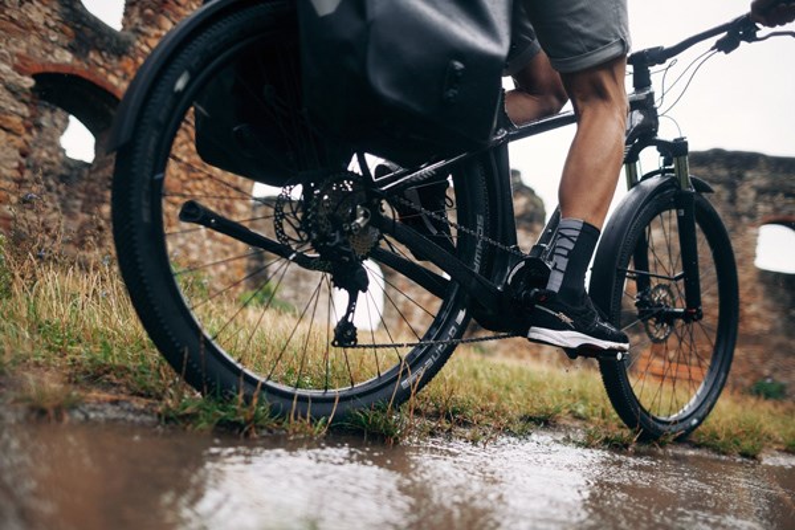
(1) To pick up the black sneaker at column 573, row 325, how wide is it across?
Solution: 13 cm.
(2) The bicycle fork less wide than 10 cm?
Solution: No.
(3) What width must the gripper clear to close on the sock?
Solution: 9 cm.
